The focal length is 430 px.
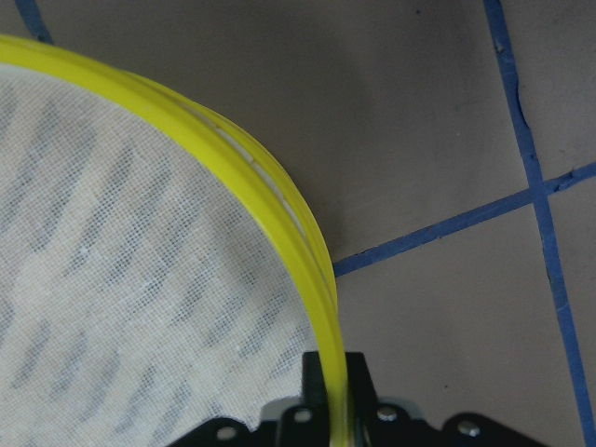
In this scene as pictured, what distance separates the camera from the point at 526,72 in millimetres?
257

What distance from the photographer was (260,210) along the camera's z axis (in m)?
0.12

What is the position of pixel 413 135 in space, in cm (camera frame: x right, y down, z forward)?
(6.7, -5.3, 25.8)

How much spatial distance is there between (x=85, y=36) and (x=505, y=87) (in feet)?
0.78

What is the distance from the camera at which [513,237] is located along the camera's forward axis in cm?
27.9

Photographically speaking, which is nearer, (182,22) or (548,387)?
(182,22)

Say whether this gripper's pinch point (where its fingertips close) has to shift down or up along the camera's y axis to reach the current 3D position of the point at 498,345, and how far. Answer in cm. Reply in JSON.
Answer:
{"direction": "down", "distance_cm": 2.6}

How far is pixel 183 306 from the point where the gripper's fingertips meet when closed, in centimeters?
6.2

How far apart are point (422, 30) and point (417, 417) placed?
0.694 feet

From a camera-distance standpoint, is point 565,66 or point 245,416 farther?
point 565,66

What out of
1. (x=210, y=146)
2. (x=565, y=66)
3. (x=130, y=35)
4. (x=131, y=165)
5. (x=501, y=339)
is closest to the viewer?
(x=210, y=146)

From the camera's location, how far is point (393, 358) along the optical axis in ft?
0.95

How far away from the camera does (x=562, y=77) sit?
260 mm

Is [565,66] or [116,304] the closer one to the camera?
[116,304]

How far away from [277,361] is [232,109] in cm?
14.5

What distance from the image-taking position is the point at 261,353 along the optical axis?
164 millimetres

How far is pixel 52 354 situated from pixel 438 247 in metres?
0.22

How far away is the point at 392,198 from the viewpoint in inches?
10.45

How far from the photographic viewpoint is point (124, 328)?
0.555 feet

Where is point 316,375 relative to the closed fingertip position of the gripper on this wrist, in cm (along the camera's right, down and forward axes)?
(-0.7, -0.9, -2.1)

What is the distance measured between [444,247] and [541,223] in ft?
0.21

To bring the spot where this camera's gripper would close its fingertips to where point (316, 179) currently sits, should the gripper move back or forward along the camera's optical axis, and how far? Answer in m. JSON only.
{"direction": "forward", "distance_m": 0.098}

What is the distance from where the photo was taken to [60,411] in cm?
17.5

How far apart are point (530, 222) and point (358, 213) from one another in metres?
0.11

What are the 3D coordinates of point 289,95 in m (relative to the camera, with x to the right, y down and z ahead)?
(-0.006, -0.073, 0.246)

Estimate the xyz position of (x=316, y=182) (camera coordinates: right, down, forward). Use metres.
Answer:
(0.010, -0.025, 0.259)

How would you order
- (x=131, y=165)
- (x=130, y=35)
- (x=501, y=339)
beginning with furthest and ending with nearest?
(x=501, y=339), (x=130, y=35), (x=131, y=165)
